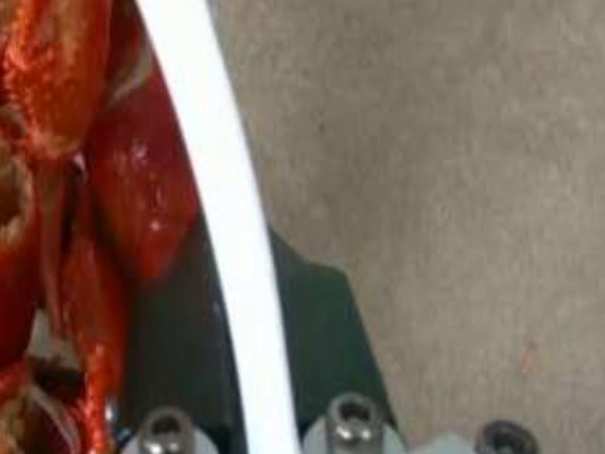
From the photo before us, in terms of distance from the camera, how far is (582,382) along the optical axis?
67.5 centimetres

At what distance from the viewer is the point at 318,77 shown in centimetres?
72.8

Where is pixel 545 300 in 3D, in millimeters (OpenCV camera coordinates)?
(205, 47, 680)

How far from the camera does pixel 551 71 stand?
26.28 inches

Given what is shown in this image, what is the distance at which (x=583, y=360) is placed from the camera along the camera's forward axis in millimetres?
673

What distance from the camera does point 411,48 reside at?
0.70 meters

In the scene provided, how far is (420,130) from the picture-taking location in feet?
2.30

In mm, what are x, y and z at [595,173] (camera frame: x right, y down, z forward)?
(241, -35, 663)

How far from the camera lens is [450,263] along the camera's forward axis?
2.298 feet

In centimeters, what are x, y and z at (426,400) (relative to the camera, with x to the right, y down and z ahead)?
(11.2, 12.1, 71.3)

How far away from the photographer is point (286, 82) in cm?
73.9

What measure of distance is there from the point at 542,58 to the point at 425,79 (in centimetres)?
9.7

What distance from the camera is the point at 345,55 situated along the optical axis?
2.357 feet

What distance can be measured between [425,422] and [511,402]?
7.6cm

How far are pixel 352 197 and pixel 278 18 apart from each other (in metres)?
0.15
